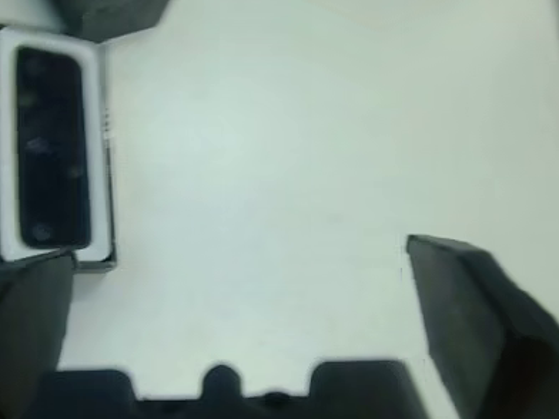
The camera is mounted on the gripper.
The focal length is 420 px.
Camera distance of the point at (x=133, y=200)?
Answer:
Approximately 21.4 centimeters
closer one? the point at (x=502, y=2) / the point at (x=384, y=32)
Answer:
The point at (x=384, y=32)
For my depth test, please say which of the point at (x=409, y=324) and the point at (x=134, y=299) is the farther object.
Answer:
The point at (x=409, y=324)
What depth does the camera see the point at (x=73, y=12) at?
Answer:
Approximately 20.4 centimeters
